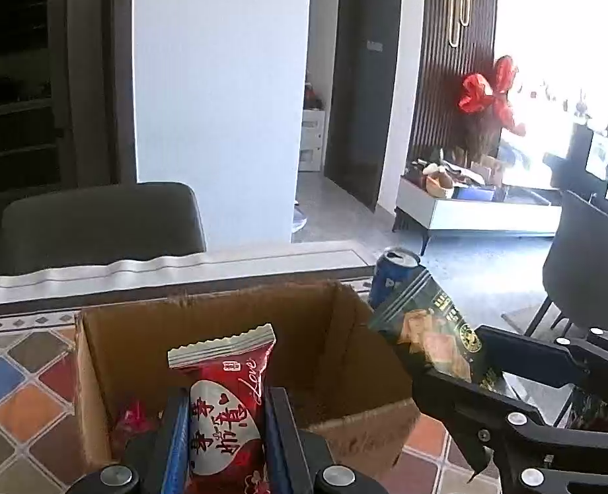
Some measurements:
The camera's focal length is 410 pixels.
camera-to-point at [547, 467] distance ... 0.1 meters
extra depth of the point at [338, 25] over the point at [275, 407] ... 3.0 meters
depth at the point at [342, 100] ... 3.5 meters
